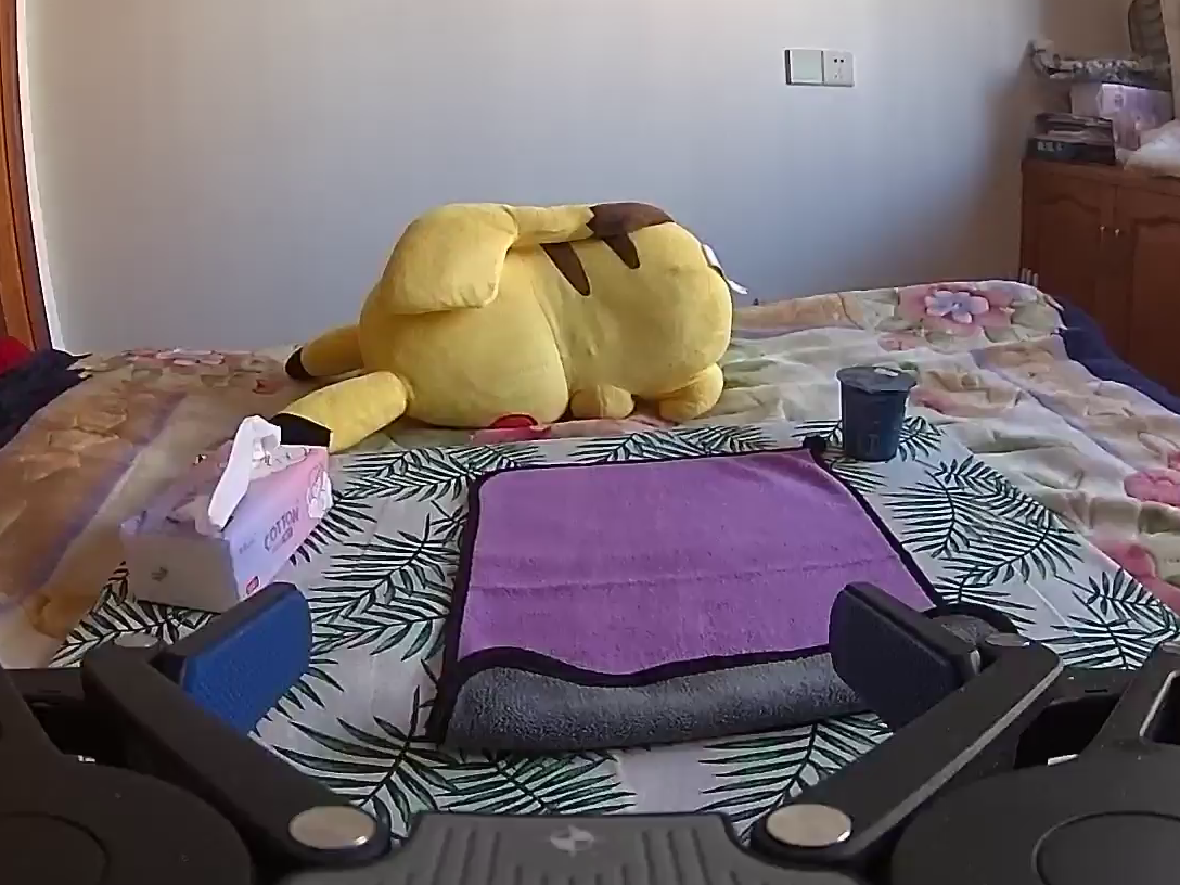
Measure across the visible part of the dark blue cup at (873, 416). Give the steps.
True size ≈ 7.8 cm
Endpoints: (871, 461), (877, 366)
Size in pixels = √((877 − 871)² + (461 − 366)²) = 95 px
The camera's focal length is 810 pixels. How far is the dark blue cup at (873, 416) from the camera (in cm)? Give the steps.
Distance from the camera = focal length × true size / size in pixels = 810 × 7.8 / 95 = 66.5 cm
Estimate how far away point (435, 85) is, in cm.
163.8
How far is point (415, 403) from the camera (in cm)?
75.9
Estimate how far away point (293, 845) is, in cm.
5.7
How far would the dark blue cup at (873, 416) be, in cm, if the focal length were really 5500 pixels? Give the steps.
Distance from the camera = focal length × true size / size in pixels = 5500 × 7.8 / 95 = 451.6 cm
